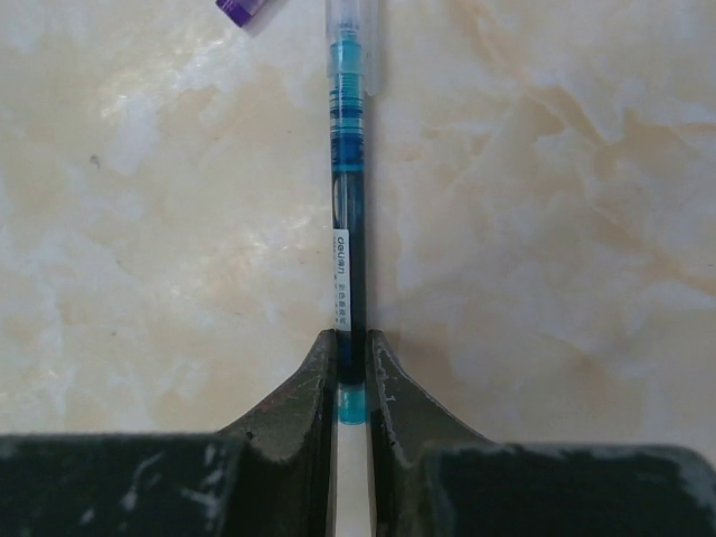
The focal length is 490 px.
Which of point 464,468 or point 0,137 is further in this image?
point 0,137

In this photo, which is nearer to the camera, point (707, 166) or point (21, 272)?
point (707, 166)

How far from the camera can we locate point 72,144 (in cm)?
15.5

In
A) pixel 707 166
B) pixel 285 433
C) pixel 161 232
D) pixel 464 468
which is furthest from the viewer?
pixel 161 232

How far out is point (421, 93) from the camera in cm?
13.9

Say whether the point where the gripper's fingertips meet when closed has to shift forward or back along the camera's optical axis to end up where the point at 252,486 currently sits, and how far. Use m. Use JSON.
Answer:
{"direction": "back", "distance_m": 0.115}

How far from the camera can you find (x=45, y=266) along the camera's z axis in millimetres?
163

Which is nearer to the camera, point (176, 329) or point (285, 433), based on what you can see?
point (285, 433)

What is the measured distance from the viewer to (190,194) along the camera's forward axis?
5.99 inches

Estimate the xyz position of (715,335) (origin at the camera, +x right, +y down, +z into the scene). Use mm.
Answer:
(105, 19, 137)

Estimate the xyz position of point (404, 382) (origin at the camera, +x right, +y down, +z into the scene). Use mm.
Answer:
(10, 23, 99)

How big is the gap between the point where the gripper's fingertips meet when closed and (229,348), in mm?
42

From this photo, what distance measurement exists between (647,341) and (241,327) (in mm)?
124

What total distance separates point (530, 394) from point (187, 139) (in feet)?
0.432

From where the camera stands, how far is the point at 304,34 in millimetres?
140

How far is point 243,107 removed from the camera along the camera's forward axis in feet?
0.479

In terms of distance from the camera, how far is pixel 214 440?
3.5 cm

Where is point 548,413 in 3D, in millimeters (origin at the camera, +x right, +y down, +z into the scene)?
(59, 45, 147)

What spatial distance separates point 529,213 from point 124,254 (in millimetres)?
128

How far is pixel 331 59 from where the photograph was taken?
13.7cm

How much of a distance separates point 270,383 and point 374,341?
0.160 feet

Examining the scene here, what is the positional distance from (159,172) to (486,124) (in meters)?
0.101

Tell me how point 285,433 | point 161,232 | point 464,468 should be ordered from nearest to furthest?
point 464,468
point 285,433
point 161,232

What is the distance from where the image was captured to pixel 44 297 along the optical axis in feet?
0.540

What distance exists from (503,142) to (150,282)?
0.119 metres

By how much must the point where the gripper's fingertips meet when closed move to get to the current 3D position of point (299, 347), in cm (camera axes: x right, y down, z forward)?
(-1.8, 0.4, 0.6)

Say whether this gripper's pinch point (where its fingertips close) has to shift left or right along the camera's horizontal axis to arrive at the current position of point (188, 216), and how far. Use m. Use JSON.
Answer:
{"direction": "left", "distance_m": 0.053}
